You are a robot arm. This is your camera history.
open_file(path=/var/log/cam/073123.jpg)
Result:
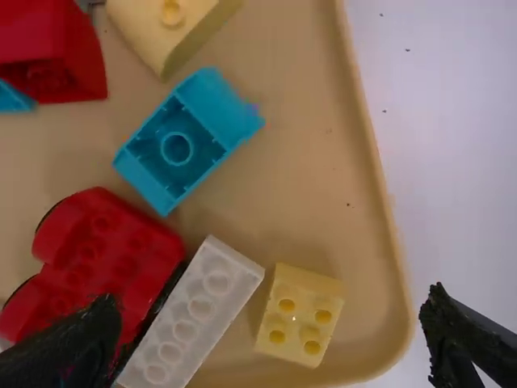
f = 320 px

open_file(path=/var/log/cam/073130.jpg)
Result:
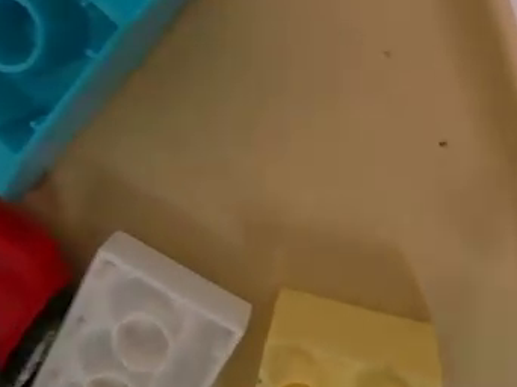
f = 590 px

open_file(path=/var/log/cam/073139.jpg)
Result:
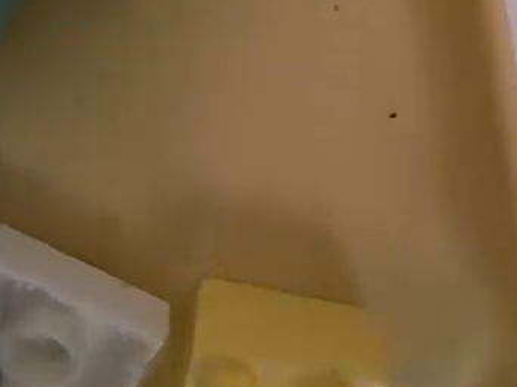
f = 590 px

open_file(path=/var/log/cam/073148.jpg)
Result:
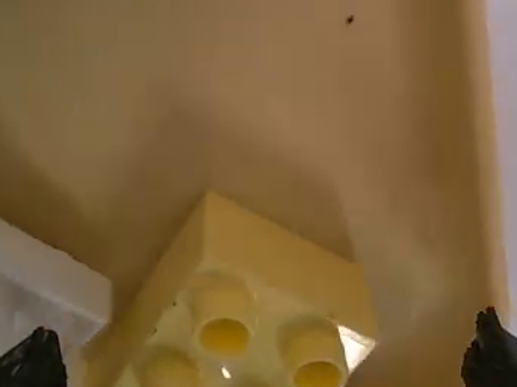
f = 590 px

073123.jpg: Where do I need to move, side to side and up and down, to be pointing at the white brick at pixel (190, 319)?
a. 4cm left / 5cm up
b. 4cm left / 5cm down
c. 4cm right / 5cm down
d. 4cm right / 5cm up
b
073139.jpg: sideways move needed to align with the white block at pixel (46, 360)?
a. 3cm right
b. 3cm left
b
